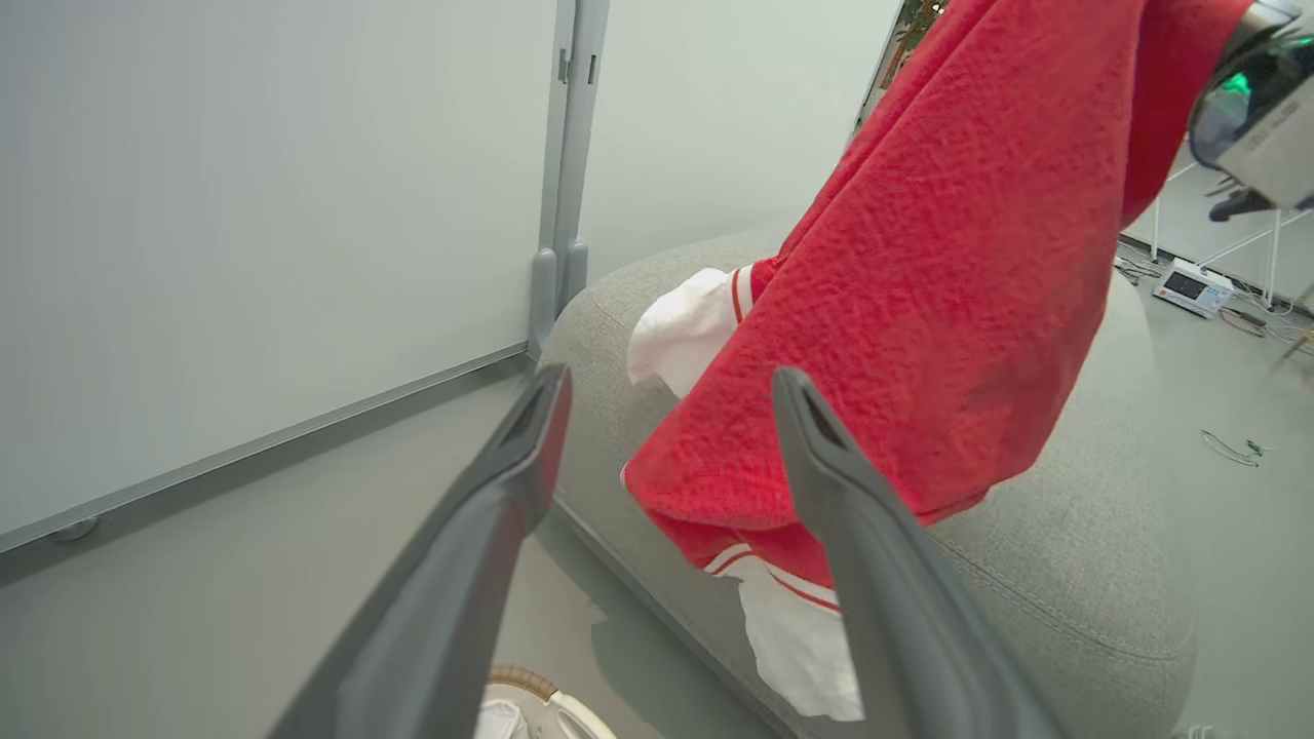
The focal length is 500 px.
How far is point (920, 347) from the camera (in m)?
0.211
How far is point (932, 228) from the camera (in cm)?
20.1
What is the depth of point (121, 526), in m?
0.509
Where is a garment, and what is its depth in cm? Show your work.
Position in the image: (928, 290)
Endpoints: (843, 156), (1072, 383)
Apparent size = sqrt((1072 - 843)**2 + (383 - 156)**2) = 322 px
True size ~ 14.0 cm
Depth = focal length * true size / apparent size = 500 * 14.0 / 322 = 21.7 cm
